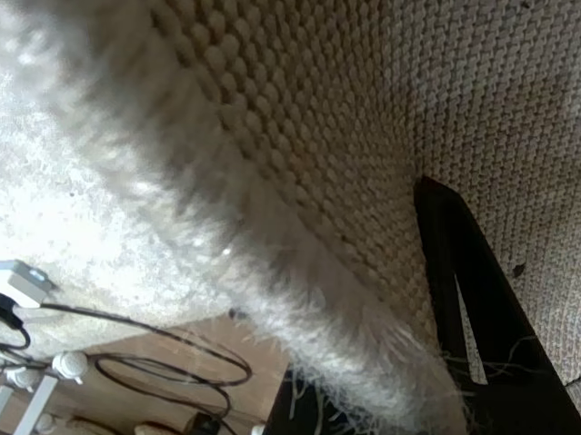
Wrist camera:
Query: i need the depth for the spot at pixel (x=65, y=215)
Result: I'd say 0.753 m.
Query: Distance from the spot at pixel (x=5, y=312) to the spot at pixel (x=18, y=341)?
Result: About 0.092 m.
Query: Determine whether the spot at pixel (x=2, y=336) is positioned at a distance of less than 3 m from the camera. True or false?
Result: True.
Query: Of the spot at pixel (x=18, y=341) and the spot at pixel (x=114, y=270), which sits deeper in the scene?
Result: My answer is the spot at pixel (x=18, y=341).
Query: Under 2.5 m from the camera, the spot at pixel (x=5, y=312)? True or false?
Result: True.
